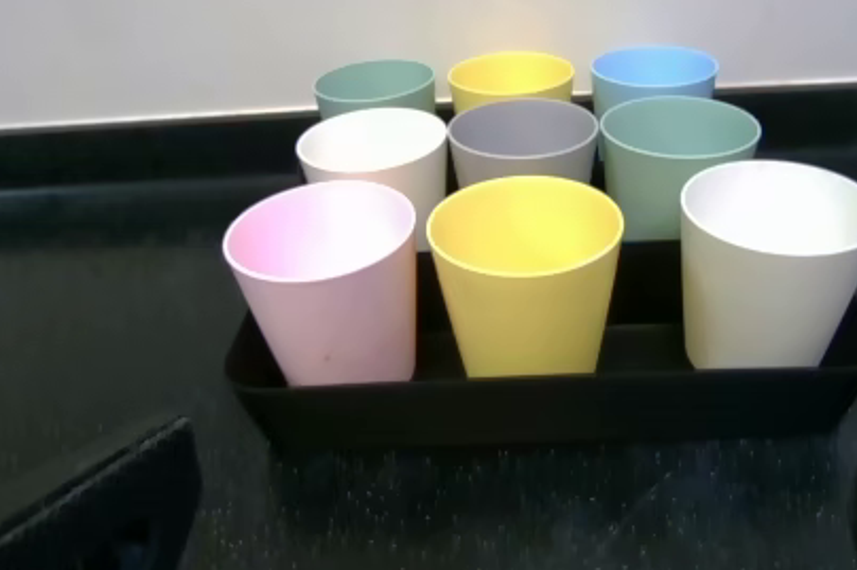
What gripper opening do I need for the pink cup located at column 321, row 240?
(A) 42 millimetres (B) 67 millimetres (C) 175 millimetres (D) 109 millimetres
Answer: B
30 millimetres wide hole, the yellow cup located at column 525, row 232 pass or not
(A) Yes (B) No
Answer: B
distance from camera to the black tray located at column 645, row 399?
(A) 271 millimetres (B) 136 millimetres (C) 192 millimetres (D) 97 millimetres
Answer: A
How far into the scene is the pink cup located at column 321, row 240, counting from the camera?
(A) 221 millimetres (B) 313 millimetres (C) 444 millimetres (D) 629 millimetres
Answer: B
